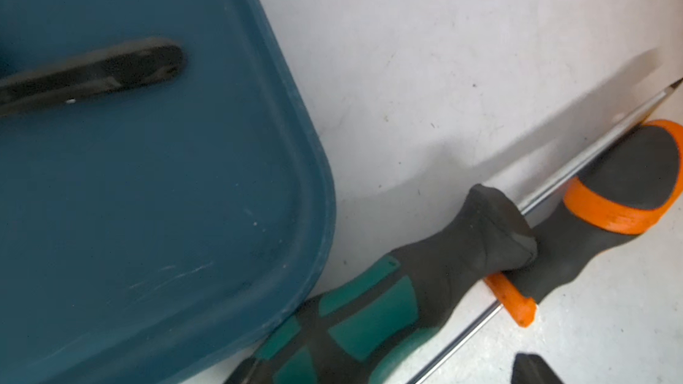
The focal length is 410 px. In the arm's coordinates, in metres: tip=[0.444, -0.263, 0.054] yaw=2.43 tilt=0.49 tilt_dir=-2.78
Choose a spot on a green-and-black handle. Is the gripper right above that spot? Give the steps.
Green-and-black handle: at (377, 329)
Going straight down, the gripper lands at: (373, 353)
Gap right in the image ≈ 0.001 m
Gap up in the image ≈ 0.005 m
Image right, in the arm's axes = (cos(yaw), sin(yaw)) = (cos(2.43), sin(2.43)) = (-0.757, 0.653)
Image up, in the arm's axes = (-sin(yaw), cos(yaw)) = (-0.653, -0.757)
Move = gap right * image right + gap up * image up = 0.001 * (-0.757, 0.653) + 0.005 * (-0.653, -0.757) = (-0.004, -0.003) m
New position = tip + move = (0.444, -0.263) + (-0.004, -0.003) = (0.440, -0.266) m
Distance to move = sqrt((-0.004)^2 + (-0.003)^2) = 0.005 m
Lined up (within 0.02 m)? 0.005 < 0.02, so yes
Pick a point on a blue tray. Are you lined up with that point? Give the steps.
Blue tray: at (27, 215)
Going straight down, the gripper lands at: (373, 353)
Gap right in the image ≈ -0.086 m
Gap up in the image ≈ 0.032 m
Image right, in the arm's axes = (cos(yaw), sin(yaw)) = (cos(2.43), sin(2.43)) = (-0.757, 0.653)
Image up, in the arm's axes = (-sin(yaw), cos(yaw)) = (-0.653, -0.757)
Move = gap right * image right + gap up * image up = -0.086 * (-0.757, 0.653) + 0.032 * (-0.653, -0.757) = (0.044, -0.080) m
New position = tip + move = (0.444, -0.263) + (0.044, -0.080) = (0.488, -0.343) m
Distance to move = sqrt(0.044^2 + (-0.080)^2) = 0.091 m
Lined up (within 0.02 m)? 0.091 >= 0.02, so no
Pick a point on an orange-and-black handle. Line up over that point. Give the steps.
Orange-and-black handle: at (626, 184)
Going straight down, the gripper lands at: (373, 353)
Gap right in the image ≈ 0.078 m
Gap up in the image ≈ 0.037 m
Image right, in the arm's axes = (cos(yaw), sin(yaw)) = (cos(2.43), sin(2.43)) = (-0.757, 0.653)
Image up, in the arm's axes = (-sin(yaw), cos(yaw)) = (-0.653, -0.757)
Move = gap right * image right + gap up * image up = 0.078 * (-0.757, 0.653) + 0.037 * (-0.653, -0.757) = (-0.083, 0.023) m
New position = tip + move = (0.444, -0.263) + (-0.083, 0.023) = (0.361, -0.240) m
Distance to move = sqrt((-0.083)^2 + 0.023^2) = 0.086 m
Lined up before moving (within 0.02 m)? 0.086 >= 0.02, so no
